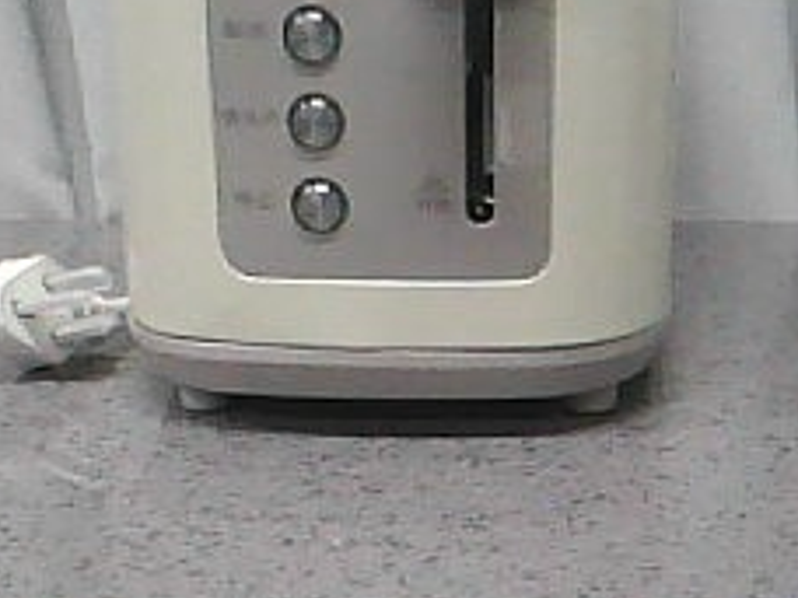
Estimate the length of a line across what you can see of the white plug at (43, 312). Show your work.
True span ≈ 3.1 cm
Opposite edges: (18, 261), (66, 358)
Apparent span = √((66 - 18)² + (358 - 261)²) = 108 px
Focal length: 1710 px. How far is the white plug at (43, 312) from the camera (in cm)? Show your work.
Distance from the camera = focal length × true span / apparent span = 1710 × 3.1 / 108 = 49.1 cm
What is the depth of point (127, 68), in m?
0.43
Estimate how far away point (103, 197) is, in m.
0.68
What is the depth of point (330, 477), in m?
0.43
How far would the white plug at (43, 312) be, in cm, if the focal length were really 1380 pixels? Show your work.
Distance from the camera = focal length × true span / apparent span = 1380 × 3.1 / 108 = 39.6 cm
